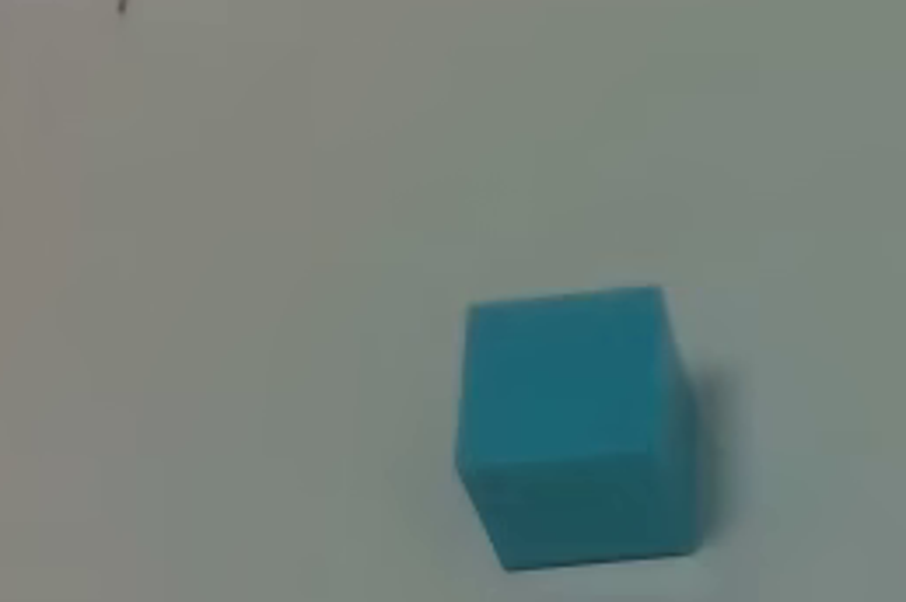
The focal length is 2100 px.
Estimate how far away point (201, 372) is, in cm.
47.9
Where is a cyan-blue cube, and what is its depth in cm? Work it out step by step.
Location: (575, 425)
Edge pixels: (566, 296), (591, 564)
Apparent span = sqrt((591 - 566)^2 + (564 - 296)^2) = 269 px
Real span: about 5.5 cm
Distance from the camera = focal length * real span / apparent span = 2100 * 5.5 / 269 = 42.9 cm
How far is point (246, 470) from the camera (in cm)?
45.9
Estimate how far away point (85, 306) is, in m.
0.497
